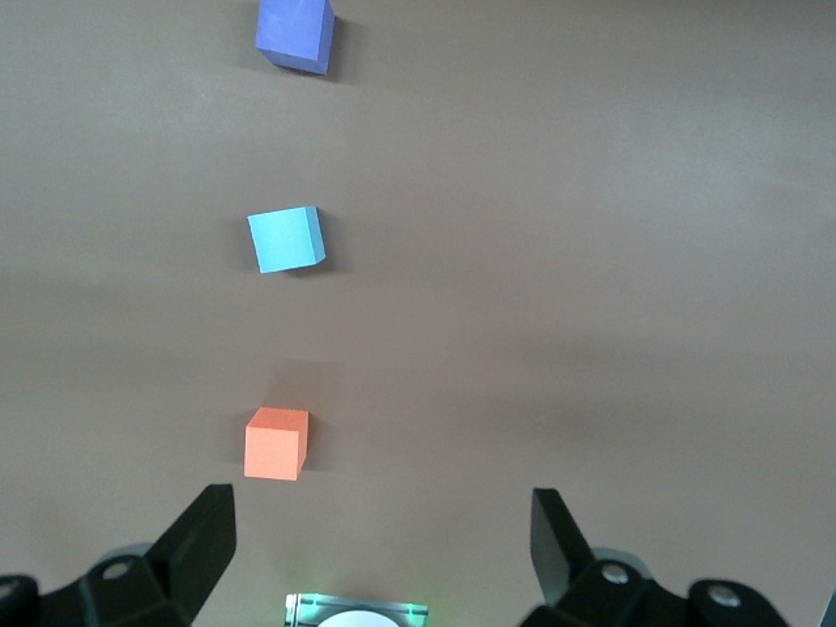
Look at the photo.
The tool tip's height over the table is 442 millimeters.
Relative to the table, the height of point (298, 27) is 57 millimeters.
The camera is 588 millimeters above the table.
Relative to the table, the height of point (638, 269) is 0 millimeters.
